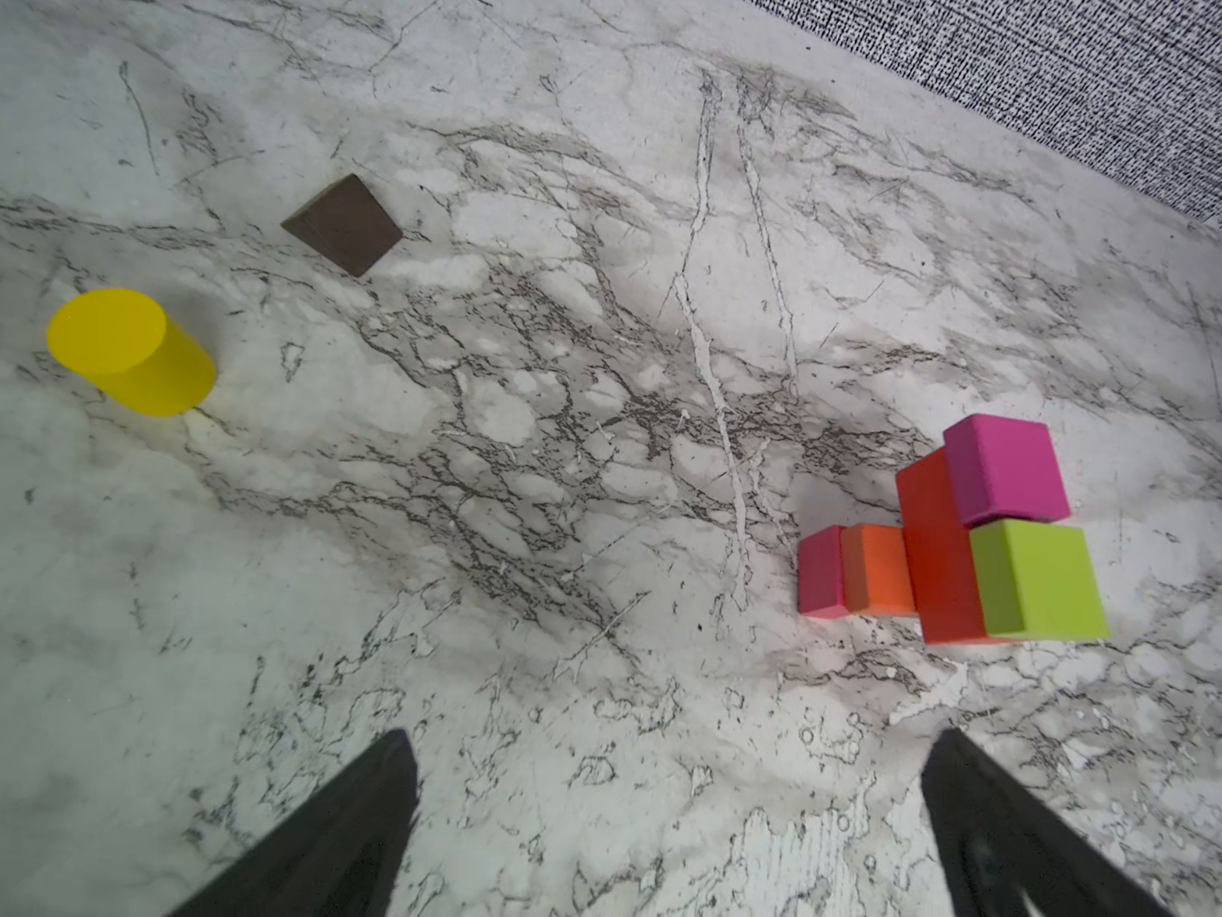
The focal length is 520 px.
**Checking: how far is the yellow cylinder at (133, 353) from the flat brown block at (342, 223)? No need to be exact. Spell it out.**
Three inches

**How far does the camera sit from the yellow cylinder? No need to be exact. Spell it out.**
Seven inches

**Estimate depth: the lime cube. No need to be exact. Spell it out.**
Six inches

